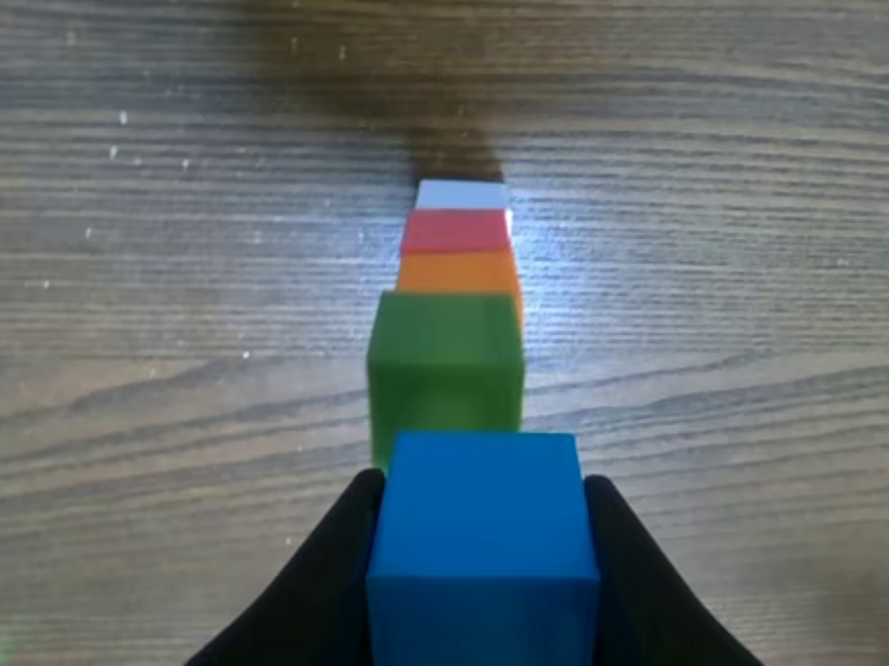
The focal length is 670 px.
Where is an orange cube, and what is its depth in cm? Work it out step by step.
Position in the image: (434, 270)
Edge pixels: (404, 258), (519, 286)
Size in the image = sqrt((519 - 404)^2 + (286 - 258)^2) = 118 px
True size: about 2.6 cm
Distance = focal length * true size / size in the image = 670 * 2.6 / 118 = 14.8 cm
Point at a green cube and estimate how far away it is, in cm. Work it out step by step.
Position in the image: (448, 340)
Edge pixels: (368, 381), (522, 381)
Size in the image = 522 - 368 = 154 px
True size: about 2.6 cm
Distance = focal length * true size / size in the image = 670 * 2.6 / 154 = 11.3 cm
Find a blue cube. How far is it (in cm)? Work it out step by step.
Position in the image: (485, 575)
Edge pixels: (375, 549), (591, 549)
Size in the image = 591 - 375 = 216 px
True size: about 2.4 cm
Distance = focal length * true size / size in the image = 670 * 2.4 / 216 = 7.4 cm
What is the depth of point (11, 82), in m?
0.18
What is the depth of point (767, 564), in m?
0.27
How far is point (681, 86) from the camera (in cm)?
19.1
